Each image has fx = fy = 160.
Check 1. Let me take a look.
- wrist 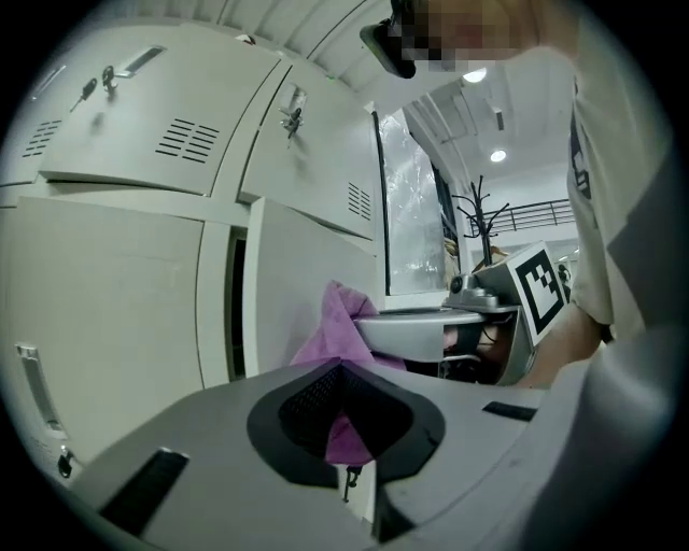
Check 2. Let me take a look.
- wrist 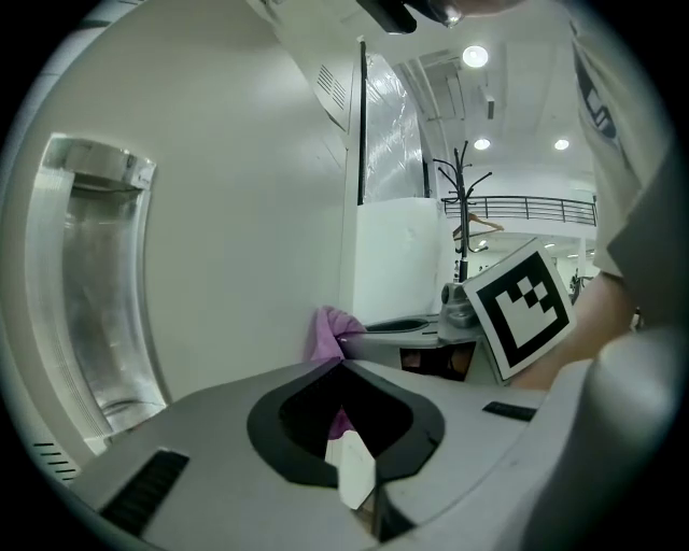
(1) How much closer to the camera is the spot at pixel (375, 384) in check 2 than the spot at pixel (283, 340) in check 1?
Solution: 50 millimetres
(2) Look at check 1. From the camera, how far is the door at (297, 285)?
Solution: 138 millimetres
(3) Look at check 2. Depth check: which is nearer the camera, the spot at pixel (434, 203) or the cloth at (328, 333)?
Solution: the cloth at (328, 333)
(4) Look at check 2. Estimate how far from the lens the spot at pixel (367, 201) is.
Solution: 256 millimetres
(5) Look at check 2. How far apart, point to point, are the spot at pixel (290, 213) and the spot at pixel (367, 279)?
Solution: 140 millimetres
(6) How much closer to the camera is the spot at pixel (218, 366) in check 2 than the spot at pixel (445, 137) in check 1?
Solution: 2748 millimetres
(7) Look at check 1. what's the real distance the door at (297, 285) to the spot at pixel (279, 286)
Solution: 20 millimetres
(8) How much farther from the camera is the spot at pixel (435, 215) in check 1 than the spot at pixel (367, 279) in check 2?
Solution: 353 millimetres
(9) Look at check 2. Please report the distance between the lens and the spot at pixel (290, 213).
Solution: 144 millimetres
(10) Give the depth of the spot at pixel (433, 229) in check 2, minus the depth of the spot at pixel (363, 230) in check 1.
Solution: -121 millimetres
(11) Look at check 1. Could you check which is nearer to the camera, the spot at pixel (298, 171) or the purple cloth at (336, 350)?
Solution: the purple cloth at (336, 350)
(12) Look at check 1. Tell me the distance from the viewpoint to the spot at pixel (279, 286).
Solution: 121 millimetres
